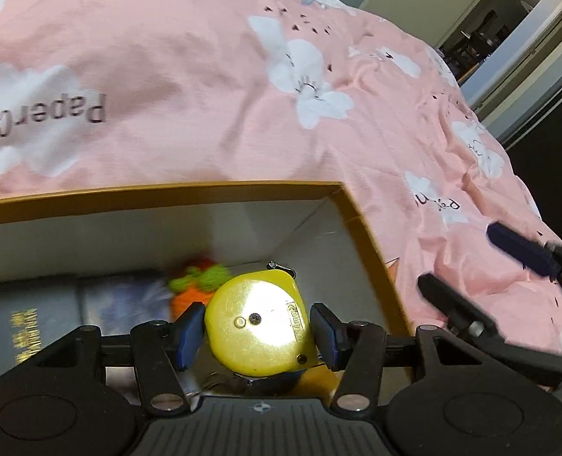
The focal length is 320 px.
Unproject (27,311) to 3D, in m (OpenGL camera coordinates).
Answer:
(-0.136, -0.045, -0.126)

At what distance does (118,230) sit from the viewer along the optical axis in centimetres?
13.5

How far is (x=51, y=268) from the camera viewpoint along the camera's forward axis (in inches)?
5.35

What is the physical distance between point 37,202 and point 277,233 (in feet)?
0.483

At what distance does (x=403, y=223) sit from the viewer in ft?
0.991

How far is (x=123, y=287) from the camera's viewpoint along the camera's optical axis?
17.0cm

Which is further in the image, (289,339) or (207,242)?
(207,242)

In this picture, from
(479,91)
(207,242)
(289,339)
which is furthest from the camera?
(479,91)

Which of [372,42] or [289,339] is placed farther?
[372,42]

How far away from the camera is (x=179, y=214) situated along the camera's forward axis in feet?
0.477

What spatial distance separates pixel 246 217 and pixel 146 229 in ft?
0.181

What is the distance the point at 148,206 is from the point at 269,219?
0.249 ft

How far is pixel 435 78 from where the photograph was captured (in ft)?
2.358

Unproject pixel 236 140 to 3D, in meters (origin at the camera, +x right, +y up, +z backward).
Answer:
(-0.034, 0.069, -0.241)

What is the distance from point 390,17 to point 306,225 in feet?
5.975

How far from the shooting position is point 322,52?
400 mm

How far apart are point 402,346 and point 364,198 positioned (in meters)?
0.209

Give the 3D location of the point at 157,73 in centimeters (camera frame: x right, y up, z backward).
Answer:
(-9.5, 12.3, -21.5)

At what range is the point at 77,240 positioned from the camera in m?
0.127

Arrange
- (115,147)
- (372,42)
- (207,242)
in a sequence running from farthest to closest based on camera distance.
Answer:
1. (372,42)
2. (115,147)
3. (207,242)

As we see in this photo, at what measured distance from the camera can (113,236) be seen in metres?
0.137

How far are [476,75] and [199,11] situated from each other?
3071mm

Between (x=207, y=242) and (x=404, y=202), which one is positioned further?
(x=404, y=202)
